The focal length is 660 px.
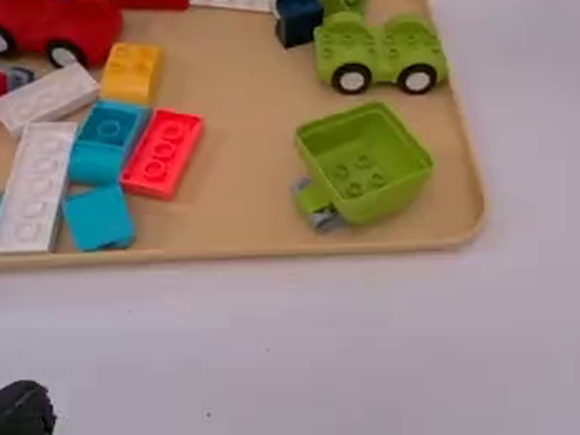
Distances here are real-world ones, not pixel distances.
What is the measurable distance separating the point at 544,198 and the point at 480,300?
0.315 ft

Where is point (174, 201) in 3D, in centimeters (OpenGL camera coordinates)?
(-7.0, 1.0, -41.4)

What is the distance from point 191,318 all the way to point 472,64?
0.29 m

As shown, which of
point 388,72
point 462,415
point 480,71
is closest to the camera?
point 462,415

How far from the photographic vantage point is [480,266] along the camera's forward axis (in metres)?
0.39

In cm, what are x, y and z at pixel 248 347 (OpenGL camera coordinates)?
(-2.1, -6.9, -36.1)

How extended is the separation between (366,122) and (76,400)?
0.22m

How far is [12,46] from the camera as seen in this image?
47.1 centimetres

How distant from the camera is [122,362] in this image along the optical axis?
0.36 metres

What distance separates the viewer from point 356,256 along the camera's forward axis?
395 mm

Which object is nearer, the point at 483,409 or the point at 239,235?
the point at 483,409

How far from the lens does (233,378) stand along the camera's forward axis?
350 mm

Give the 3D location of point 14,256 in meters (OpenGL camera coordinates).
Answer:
(-0.151, -0.021, -0.381)

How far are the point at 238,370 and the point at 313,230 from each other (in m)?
0.10

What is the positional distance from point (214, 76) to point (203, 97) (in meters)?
0.03

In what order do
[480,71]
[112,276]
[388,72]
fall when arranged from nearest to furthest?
[112,276] < [388,72] < [480,71]

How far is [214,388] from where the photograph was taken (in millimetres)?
347

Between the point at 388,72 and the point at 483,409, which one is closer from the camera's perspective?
the point at 483,409

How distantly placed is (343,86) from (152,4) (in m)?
0.17

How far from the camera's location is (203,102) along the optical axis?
46.5 cm

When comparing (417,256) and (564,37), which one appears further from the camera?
(564,37)

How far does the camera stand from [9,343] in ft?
1.19

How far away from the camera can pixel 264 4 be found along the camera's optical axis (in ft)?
1.71
